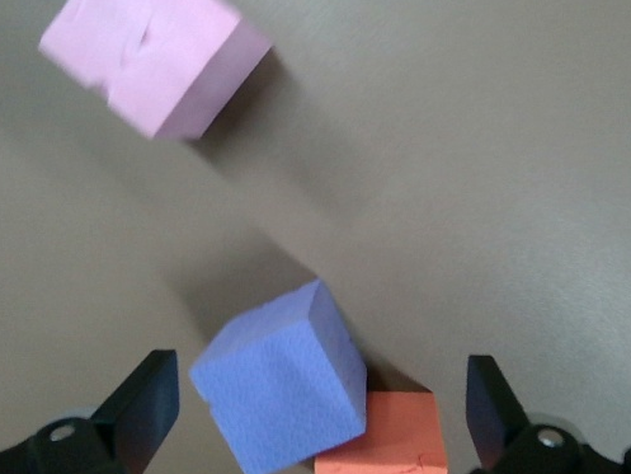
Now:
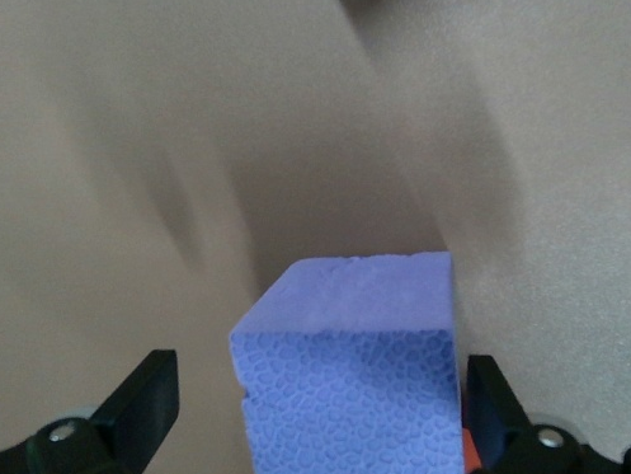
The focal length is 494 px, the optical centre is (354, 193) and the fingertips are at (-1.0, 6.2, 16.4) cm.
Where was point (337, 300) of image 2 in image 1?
[251, 330]
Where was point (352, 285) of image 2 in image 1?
[260, 319]
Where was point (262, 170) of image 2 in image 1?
[184, 268]
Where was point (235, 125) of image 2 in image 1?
[157, 245]
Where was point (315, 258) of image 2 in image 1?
[240, 315]
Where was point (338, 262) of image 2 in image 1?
[253, 311]
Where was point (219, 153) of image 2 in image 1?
[152, 265]
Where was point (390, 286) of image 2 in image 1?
[281, 312]
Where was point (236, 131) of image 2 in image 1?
[159, 249]
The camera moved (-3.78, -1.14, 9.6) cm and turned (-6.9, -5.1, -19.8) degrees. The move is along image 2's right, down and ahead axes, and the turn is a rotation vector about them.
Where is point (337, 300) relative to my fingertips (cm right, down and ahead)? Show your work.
Match in image 1: (251, 330)
Lens distortion: small
With the camera's turn undone = (251, 330) rotated by (6.9, 5.1, 19.8) degrees = (268, 233)
Disparity in x = 268 − 337 = -69 px
Pixels from centre = 268 − 354 = -86 px
Depth = (focal length × move right − pixels from centre × move ahead) ÷ disparity = (494 × (-3.78) − (-86) × 9.6) ÷ (-69) = (-1867.32 − (-825.6)) ÷ (-69) = -1041.72 ÷ (-69) = 15.1 cm
Right of the camera = (x − centre x) × depth ÷ focal length = (337 − 354) × 15.1 ÷ 494 = -0.5 cm
Down from the camera = (y − centre y) × depth ÷ focal length = (300 − 193) × 15.1 ÷ 494 = 3.3 cm
From the fingertips = (right, down, depth) − fingertips = (-0.5, 3.3, 15.1) − (-1.0, 6.2, 16.4) = (0.5, -2.9, -1.3) cm
Between the fingers? no
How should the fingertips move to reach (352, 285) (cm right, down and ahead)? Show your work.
Match in image 1: (260, 319)
Lens distortion: small
With the camera's turn undone = (260, 319) rotated by (6.9, 5.1, 19.8) degrees = (280, 227)
Disparity in x = 280 − 352 = -72 px
Pixels from centre = 280 − 354 = -74 px
Depth = (focal length × move right − pixels from centre × move ahead) ÷ disparity = (494 × (-3.78) − (-74) × 9.6) ÷ (-72) = (-1867.32 − (-710.4)) ÷ (-72) = -1156.92 ÷ (-72) = 16.1 cm
Right of the camera = (x − centre x) × depth ÷ focal length = (352 − 354) × 16.1 ÷ 494 = -0.1 cm
Down from the camera = (y − centre y) × depth ÷ focal length = (285 − 193) × 16.1 ÷ 494 = 3.0 cm
From the fingertips = (right, down, depth) − fingertips = (-0.1, 3.0, 16.1) − (-1.0, 6.2, 16.4) = (0.9, -3.2, -0.3) cm
Between the fingers? no
